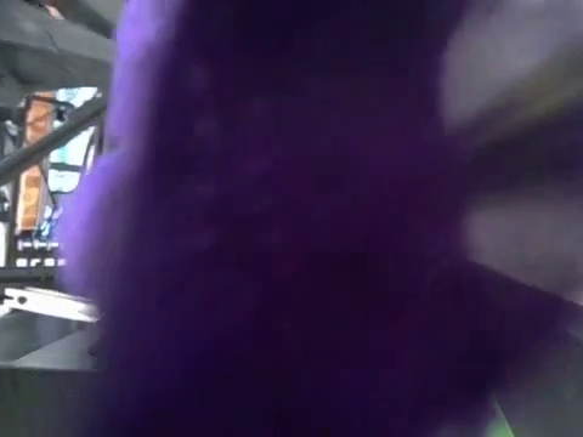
the point at (476, 282) depth (from camera) (mm)	94
camera-to-point at (556, 378) distance (mm)	68
straight-line distance the point at (476, 282) to the point at (40, 369) (mm)	88
which farther the point at (10, 282) vs the point at (73, 340)	point at (10, 282)
straight-line distance the point at (73, 340) to the point at (556, 378) (mm)	84
camera depth of the point at (40, 369) (mm)	53
